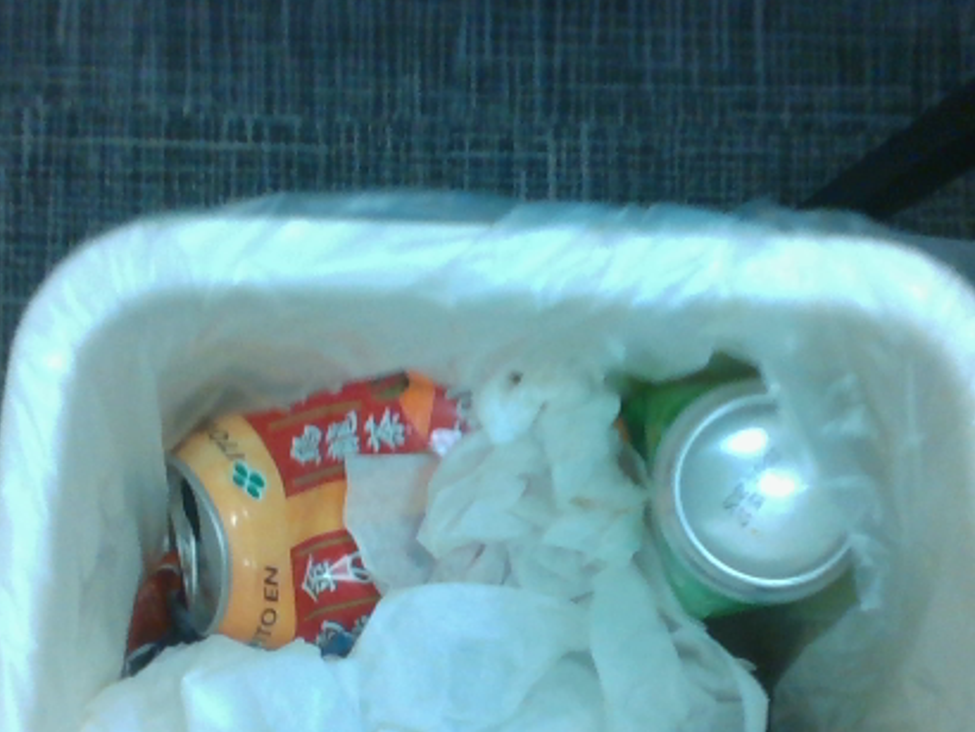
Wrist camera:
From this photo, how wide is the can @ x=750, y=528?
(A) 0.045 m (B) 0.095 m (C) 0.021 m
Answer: A
